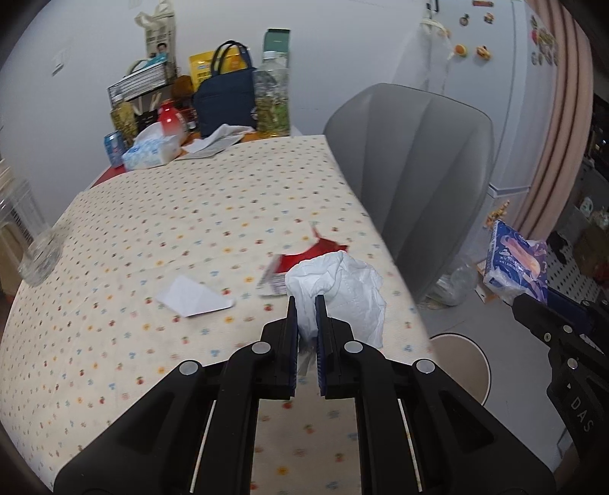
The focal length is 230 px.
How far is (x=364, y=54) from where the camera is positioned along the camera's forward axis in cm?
75.5

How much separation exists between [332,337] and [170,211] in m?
0.335

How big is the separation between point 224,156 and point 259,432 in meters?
0.492

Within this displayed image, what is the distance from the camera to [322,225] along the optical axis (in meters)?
0.288

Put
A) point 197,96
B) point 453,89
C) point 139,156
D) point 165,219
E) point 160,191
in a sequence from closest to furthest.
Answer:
point 165,219, point 160,191, point 139,156, point 197,96, point 453,89

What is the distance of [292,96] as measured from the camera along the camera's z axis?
0.854 meters

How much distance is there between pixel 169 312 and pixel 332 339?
184 mm

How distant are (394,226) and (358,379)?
2.004 feet

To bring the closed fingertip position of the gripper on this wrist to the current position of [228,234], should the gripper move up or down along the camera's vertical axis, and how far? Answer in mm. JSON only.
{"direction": "up", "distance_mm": 46}

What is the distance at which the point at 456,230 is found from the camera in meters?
0.397

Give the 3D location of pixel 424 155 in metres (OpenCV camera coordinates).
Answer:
(0.295, -0.216, 0.488)

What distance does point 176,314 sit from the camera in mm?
194

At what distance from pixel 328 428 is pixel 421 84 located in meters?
1.274

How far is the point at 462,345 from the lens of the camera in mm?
475

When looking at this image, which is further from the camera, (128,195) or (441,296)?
(441,296)

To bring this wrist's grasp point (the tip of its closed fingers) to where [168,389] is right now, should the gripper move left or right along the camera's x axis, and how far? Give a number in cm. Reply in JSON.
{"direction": "left", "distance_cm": 3.9}

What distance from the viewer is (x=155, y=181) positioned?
40.8 cm

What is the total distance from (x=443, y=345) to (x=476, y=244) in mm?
667

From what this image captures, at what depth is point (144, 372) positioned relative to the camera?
0.147m

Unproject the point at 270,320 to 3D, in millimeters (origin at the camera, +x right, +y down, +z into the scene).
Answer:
(-30, 67, 195)

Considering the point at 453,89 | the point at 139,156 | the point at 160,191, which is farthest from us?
the point at 453,89

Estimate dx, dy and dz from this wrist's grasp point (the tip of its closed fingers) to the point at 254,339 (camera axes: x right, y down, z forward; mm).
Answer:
(-42, 45, 51)

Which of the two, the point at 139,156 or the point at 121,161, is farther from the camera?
the point at 121,161

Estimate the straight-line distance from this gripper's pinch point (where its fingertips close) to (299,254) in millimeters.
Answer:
122

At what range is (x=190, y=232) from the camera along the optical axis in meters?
0.284

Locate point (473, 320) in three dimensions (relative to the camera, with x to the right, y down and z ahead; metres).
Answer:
(0.856, 0.387, 0.907)

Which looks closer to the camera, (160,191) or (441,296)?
(160,191)
